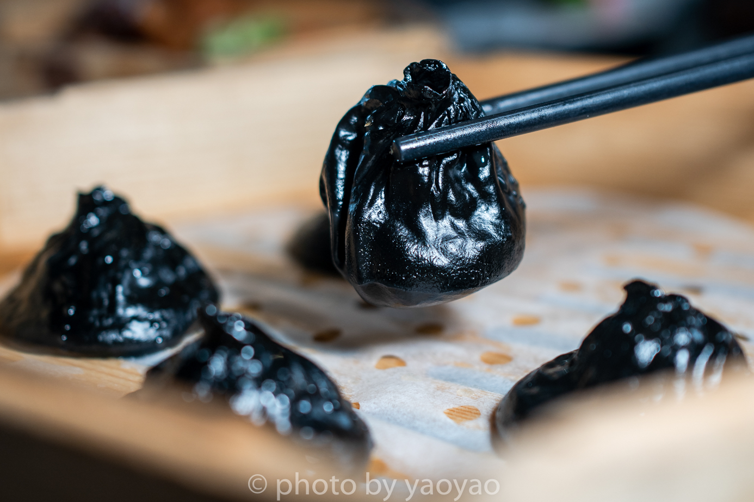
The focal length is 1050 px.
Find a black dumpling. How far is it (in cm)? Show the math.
Pixel: (632, 352)
Opposite edges: (496, 409), (724, 326)
Apparent span = √((724 - 496)² + (409 - 326)²) = 243 px
Actual span ≈ 5.0 cm
Depth = focal length · actual span / apparent span = 1050 · 5.0 / 243 = 21.6 cm
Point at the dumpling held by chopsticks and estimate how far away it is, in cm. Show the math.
Pixel: (420, 198)
Opposite edges: (392, 81), (442, 302)
Apparent span = √((442 - 392)² + (302 - 81)²) = 227 px
Actual span ≈ 5.0 cm
Depth = focal length · actual span / apparent span = 1050 · 5.0 / 227 = 23.1 cm
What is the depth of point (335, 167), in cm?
23.5
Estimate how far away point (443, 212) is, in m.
0.231
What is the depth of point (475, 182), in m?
0.236
